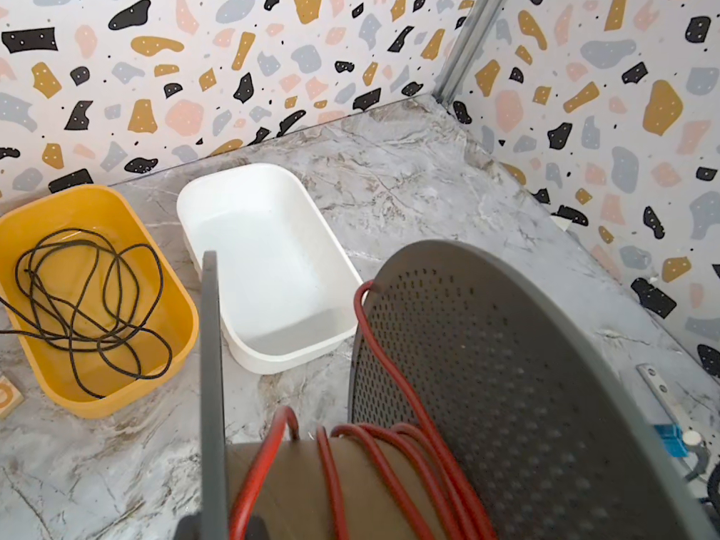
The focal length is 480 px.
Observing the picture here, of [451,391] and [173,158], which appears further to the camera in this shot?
[173,158]

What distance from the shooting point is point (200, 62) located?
22.66 inches

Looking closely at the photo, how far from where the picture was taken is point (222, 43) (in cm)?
58.0

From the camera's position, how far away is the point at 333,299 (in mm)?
593

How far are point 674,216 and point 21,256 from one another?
0.839m

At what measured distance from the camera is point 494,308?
11.4 centimetres

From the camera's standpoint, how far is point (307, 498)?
0.375 ft

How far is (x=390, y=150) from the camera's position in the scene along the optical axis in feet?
2.608

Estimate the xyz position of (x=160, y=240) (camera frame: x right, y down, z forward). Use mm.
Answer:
(-254, -35, 570)

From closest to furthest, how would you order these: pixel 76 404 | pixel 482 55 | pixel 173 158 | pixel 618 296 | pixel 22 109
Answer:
1. pixel 76 404
2. pixel 22 109
3. pixel 173 158
4. pixel 618 296
5. pixel 482 55

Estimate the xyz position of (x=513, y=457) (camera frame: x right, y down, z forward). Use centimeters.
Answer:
(2.9, 3.5, 10.9)

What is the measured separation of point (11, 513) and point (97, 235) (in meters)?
0.297

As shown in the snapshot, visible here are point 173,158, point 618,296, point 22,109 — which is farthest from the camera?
point 618,296

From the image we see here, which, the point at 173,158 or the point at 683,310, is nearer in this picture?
the point at 173,158

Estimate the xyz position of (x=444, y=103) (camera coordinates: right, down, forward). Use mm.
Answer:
(138, -280, 948)

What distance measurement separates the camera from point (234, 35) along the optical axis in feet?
1.913

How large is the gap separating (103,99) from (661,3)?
0.686 meters

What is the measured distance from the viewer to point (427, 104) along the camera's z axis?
0.889m

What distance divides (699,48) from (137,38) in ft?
2.164

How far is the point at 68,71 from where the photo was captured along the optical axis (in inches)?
18.36

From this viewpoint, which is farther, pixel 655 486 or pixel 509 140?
pixel 509 140

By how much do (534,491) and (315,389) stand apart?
1.474ft

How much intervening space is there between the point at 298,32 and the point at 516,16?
36.4cm
